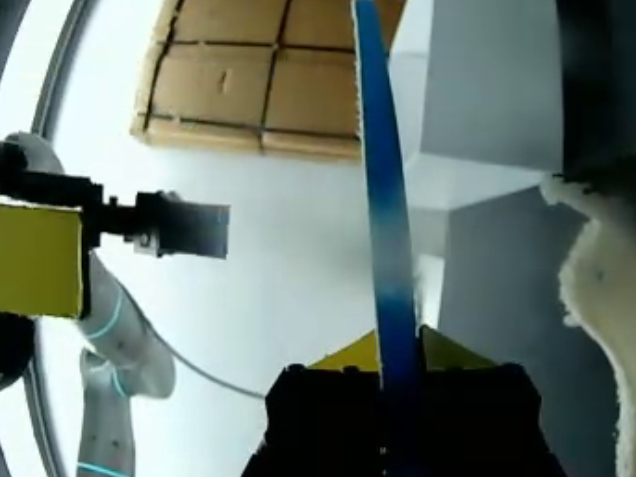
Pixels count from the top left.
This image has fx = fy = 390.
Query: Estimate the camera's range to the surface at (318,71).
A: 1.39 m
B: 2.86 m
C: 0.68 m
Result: A
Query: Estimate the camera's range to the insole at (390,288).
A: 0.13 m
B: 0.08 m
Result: B
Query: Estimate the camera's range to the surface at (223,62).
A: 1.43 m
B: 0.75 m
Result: A
